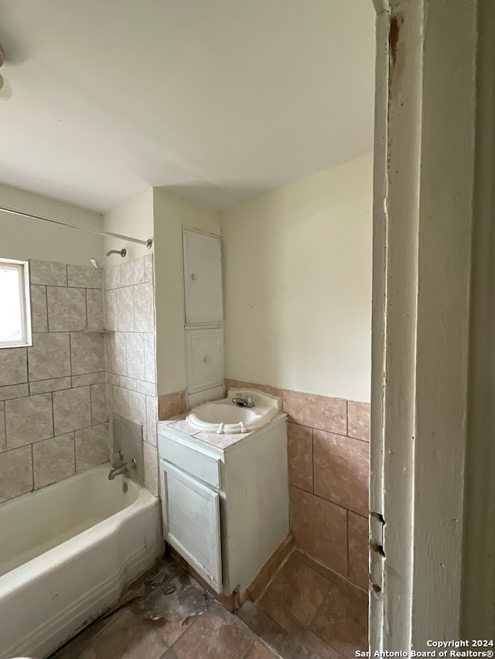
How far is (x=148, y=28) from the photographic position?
27.5 inches

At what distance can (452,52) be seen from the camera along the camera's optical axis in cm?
31

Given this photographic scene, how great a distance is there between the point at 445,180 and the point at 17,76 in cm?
128

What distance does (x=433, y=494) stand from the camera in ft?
1.10

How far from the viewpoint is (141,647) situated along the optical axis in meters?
1.13

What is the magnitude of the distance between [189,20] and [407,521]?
3.97 ft

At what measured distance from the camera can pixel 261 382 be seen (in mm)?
1744

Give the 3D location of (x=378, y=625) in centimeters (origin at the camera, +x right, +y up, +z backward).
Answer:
(20, -46, -40)

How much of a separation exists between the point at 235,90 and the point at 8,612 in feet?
7.13

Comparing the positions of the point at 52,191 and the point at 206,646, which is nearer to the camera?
the point at 206,646

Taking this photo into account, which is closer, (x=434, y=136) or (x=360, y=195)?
(x=434, y=136)

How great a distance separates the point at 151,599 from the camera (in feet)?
4.39

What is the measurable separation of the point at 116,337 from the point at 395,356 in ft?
6.18

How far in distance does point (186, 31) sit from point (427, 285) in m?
0.95

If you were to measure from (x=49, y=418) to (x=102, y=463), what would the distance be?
1.79 feet

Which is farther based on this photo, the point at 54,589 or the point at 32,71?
the point at 54,589

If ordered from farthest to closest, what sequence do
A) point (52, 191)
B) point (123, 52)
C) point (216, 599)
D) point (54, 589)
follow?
point (52, 191) → point (216, 599) → point (54, 589) → point (123, 52)

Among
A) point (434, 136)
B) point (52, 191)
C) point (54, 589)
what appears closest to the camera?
point (434, 136)

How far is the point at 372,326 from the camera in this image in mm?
404

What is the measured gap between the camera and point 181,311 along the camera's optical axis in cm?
168

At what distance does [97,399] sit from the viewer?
1.91 metres

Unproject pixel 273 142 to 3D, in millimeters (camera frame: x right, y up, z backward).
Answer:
(119, 861, -1176)

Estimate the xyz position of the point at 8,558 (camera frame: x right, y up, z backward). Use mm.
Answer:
(-1387, -1331, -1480)
